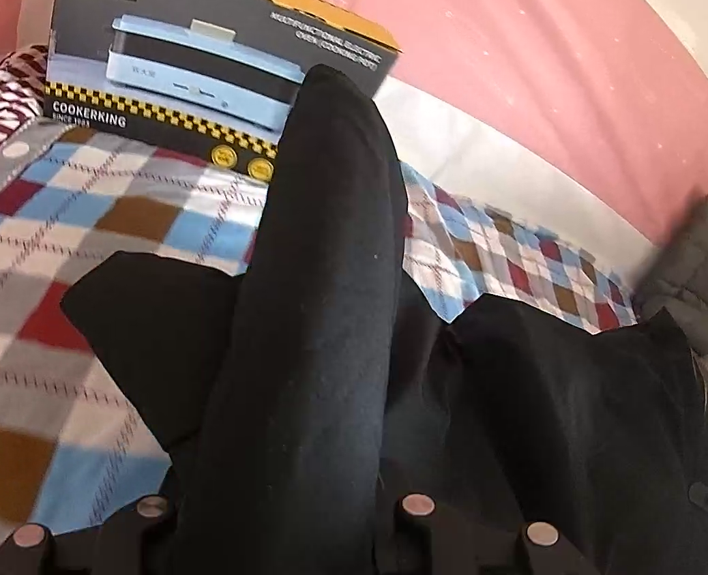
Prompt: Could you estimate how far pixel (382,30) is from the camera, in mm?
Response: 499 mm

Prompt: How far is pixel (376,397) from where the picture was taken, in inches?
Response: 4.2 in

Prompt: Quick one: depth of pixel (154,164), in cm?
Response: 44.9 cm

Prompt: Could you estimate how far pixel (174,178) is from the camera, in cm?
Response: 45.6 cm

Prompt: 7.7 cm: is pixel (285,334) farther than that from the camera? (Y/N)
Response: Y

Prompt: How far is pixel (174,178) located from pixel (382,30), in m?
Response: 0.343 m

